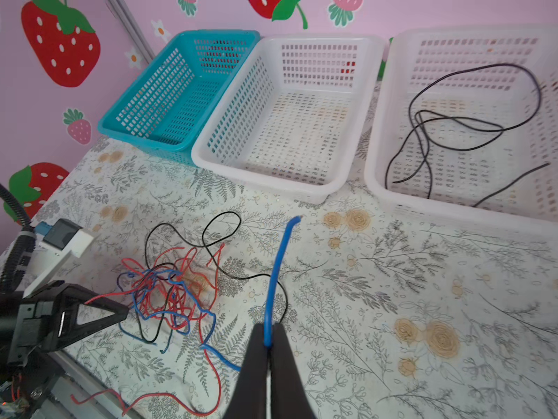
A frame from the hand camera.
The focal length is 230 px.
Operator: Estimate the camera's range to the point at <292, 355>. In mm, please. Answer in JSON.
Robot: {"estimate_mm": 77}
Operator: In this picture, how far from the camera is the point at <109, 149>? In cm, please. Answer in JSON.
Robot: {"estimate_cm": 61.5}
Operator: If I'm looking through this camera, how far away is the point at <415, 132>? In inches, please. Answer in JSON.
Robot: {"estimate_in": 17.4}
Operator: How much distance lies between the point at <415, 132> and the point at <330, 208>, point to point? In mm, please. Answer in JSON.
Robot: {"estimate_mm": 211}
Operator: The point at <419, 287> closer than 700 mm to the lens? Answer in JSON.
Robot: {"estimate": true}
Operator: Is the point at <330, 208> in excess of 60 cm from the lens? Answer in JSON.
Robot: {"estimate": false}
